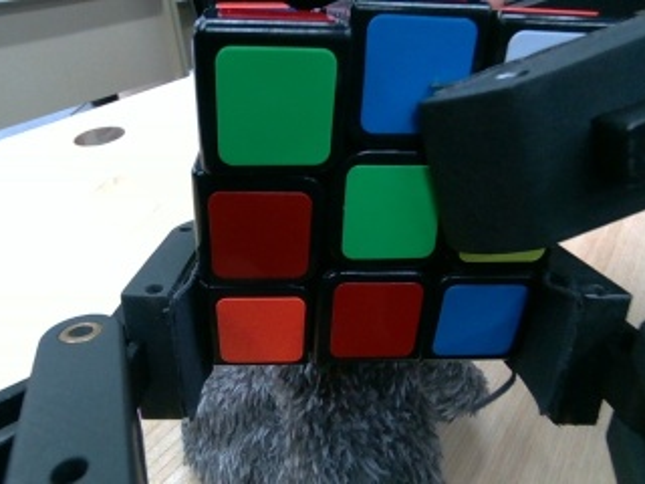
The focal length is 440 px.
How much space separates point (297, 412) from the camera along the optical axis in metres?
0.112

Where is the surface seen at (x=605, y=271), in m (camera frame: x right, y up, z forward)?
(0.156, -0.016, 0.245)

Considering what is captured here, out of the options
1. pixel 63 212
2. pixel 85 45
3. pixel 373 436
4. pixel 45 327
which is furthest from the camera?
pixel 85 45

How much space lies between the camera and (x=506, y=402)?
0.181 m

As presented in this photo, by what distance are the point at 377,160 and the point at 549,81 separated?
2.6 centimetres

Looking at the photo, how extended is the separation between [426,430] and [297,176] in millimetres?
88

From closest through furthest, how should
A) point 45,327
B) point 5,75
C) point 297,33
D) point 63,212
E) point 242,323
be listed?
point 297,33 → point 242,323 → point 45,327 → point 63,212 → point 5,75

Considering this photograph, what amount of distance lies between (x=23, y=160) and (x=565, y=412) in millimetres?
453

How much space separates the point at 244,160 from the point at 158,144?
37.4 centimetres

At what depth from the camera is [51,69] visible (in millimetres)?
1450

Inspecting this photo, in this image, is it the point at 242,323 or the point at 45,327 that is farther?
the point at 45,327

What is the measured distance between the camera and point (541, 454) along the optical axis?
0.163 metres

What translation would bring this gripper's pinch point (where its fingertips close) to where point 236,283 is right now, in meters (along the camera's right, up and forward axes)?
(-0.021, -0.006, -0.032)

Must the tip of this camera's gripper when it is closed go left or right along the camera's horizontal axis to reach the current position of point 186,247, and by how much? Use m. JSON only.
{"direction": "left", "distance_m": 0.034}

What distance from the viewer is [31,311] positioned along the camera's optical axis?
0.749 ft

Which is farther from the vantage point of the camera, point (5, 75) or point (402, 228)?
point (5, 75)

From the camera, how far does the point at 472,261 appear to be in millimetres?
82

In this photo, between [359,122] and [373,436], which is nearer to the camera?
[359,122]

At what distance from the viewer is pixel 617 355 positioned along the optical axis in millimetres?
73

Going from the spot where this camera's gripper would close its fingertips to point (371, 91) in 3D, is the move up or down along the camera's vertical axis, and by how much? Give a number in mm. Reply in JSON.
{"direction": "up", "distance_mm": 24}

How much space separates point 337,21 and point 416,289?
4.7cm

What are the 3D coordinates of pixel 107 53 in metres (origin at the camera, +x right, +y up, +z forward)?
(-0.803, 0.705, 1.598)

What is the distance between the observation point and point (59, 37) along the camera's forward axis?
1.449 meters

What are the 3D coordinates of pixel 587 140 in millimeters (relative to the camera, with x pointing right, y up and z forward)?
(33, 13, 56)

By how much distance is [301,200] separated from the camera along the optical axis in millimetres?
73

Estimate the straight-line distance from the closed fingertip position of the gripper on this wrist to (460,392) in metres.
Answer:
0.079

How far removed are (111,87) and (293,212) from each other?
6.117 ft
